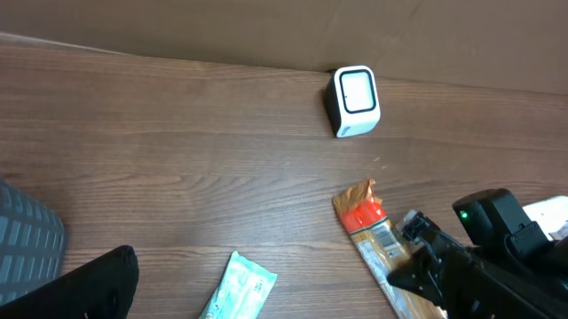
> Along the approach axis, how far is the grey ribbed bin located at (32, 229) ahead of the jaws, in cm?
19.9 cm ahead.
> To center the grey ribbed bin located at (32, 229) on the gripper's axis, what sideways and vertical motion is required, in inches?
The gripper should go 12.0 in left and 6.0 in down.
